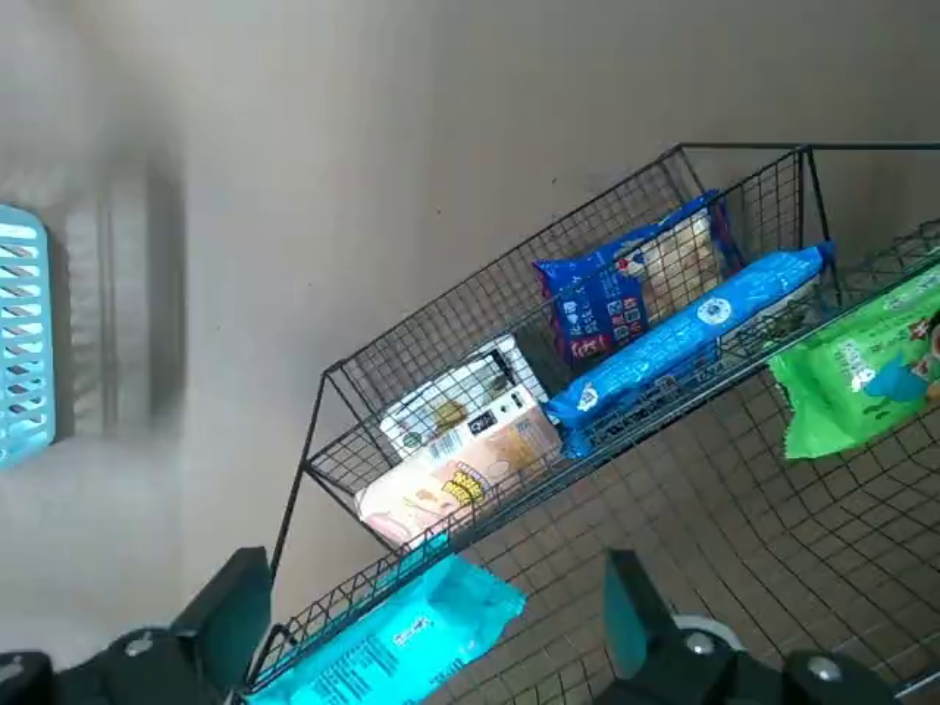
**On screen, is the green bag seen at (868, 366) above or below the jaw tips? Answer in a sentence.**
In the photo, the green bag seen at (868, 366) is above the jaw tips.

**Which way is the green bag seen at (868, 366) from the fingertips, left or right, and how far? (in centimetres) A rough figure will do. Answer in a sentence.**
Lining my fingers up with the green bag seen at (868, 366) takes a sideways move of 16 cm to the right.

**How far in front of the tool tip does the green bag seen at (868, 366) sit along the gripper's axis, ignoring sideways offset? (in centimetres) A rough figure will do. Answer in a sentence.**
The along-axis distance from the fingertips to the green bag seen at (868, 366) works out to 6 cm.

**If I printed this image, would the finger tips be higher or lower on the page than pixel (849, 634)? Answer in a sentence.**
In the image, the finger tips appear higher than pixel (849, 634).

